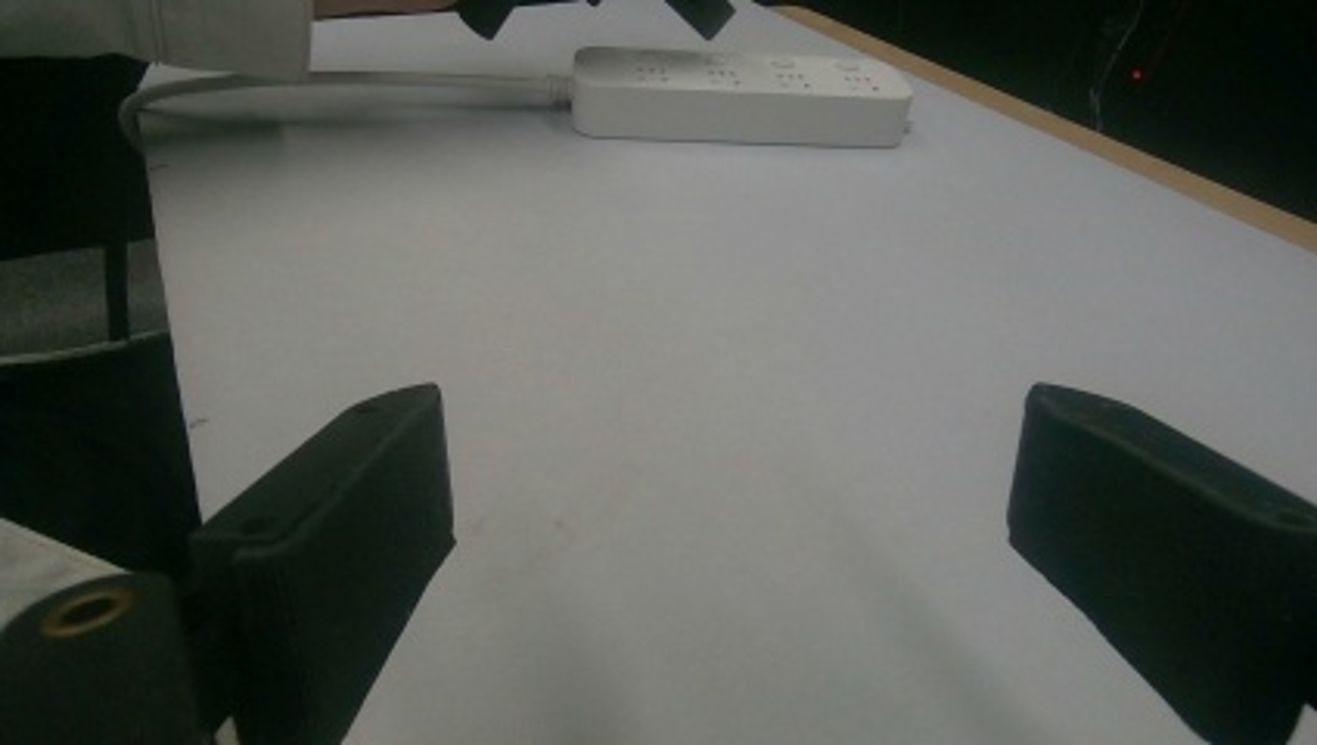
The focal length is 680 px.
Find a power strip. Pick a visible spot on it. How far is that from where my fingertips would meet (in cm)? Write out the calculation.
Where the fingertips would meet: pixel (710, 411), depth ≈ 11.2 cm
Power strip: pixel (650, 94), depth ≈ 37.7 cm
Forward = object depth - fingertip depth = 37.7 - 11.2 = 26.5 cm
Right of the fingertips ≈ -1.3 cm
Down from the fingertips ≈ -16.1 cm
Straight-line distance = √(forward² + right² + down²) = √(26.5² + (-1.3)² + (-16.1)²) = 31.0 cm
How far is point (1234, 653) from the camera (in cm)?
6.6
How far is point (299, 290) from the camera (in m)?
0.263
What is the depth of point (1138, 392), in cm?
25.9
